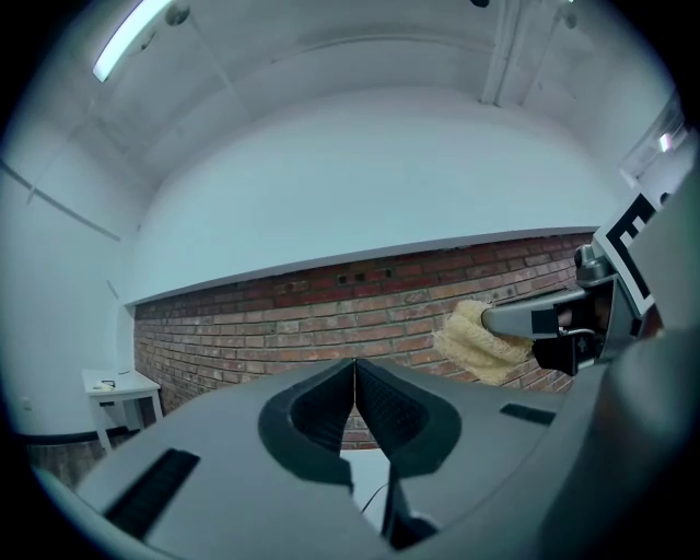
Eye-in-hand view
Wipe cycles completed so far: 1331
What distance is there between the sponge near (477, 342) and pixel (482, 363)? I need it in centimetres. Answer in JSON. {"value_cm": 2.7}
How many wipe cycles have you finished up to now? I have finished 1331 wipe cycles so far.
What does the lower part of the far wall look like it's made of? It looks like it's made of brick.
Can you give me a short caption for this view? Robot gripper facing a brick and white wall
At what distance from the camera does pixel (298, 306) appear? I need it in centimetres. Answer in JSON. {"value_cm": 67.8}
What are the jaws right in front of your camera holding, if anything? Nothing; they look closed and empty.
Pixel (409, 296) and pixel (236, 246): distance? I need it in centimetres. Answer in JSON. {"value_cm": 77.2}
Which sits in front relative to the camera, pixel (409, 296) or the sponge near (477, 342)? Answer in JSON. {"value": "sponge near (477, 342)"}
